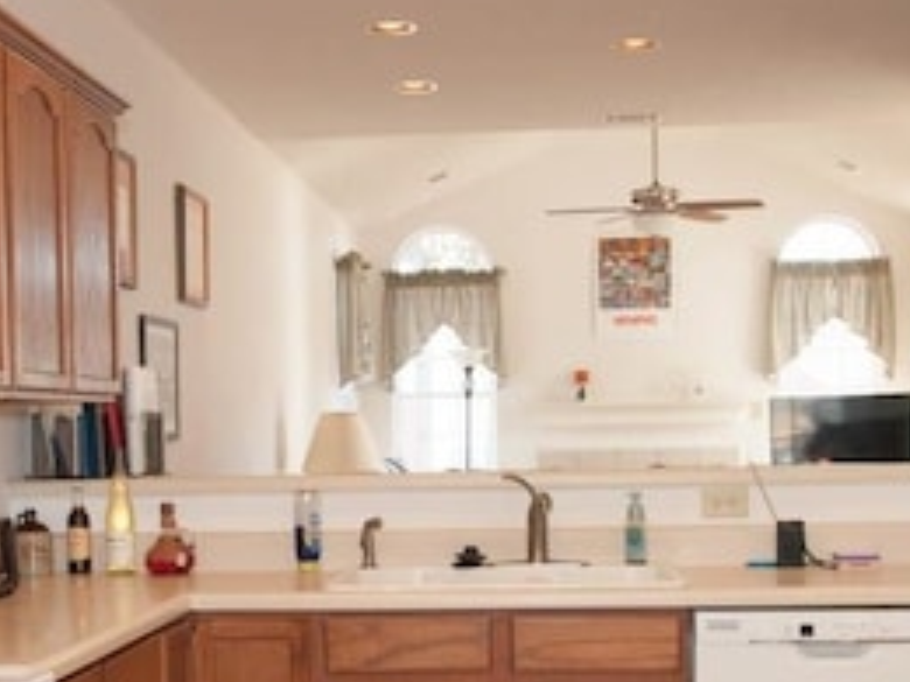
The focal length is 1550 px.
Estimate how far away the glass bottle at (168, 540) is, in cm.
377.2
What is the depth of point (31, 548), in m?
3.740
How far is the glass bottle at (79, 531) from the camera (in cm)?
383.6
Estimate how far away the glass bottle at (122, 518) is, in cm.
378.3
